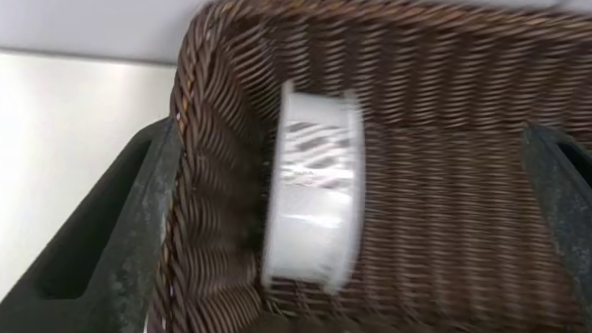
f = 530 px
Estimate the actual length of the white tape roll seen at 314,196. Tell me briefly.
close to 9.3 centimetres
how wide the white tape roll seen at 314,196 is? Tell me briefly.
It's about 4.3 centimetres across.
